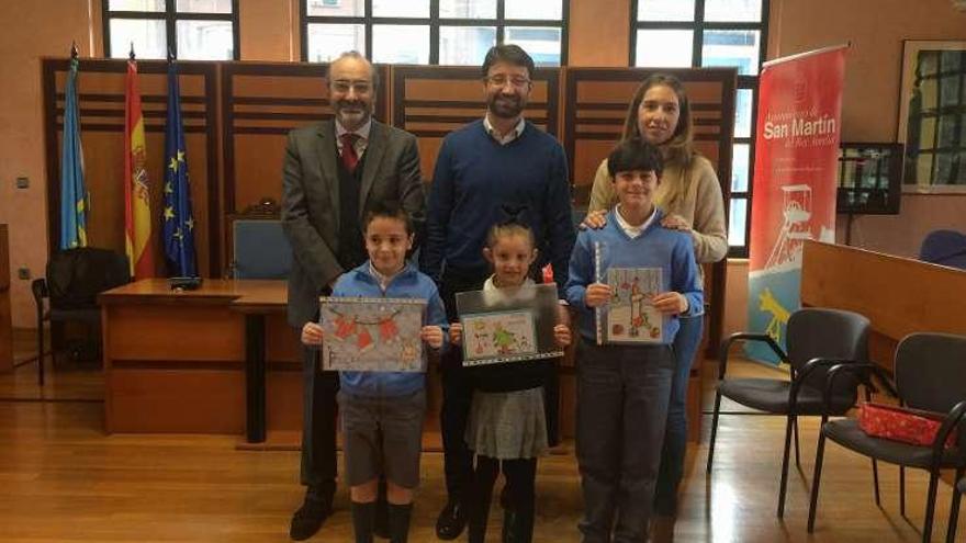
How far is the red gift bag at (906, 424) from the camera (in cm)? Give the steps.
Edges: (856, 416), (956, 436)
True size ≈ 35.7 cm
Apparent size = √((956 - 856)² + (436 - 416)²) = 102 px
Focal length ≈ 760 px
Depth = focal length × true size / apparent size = 760 × 35.7 / 102 = 266.0 cm
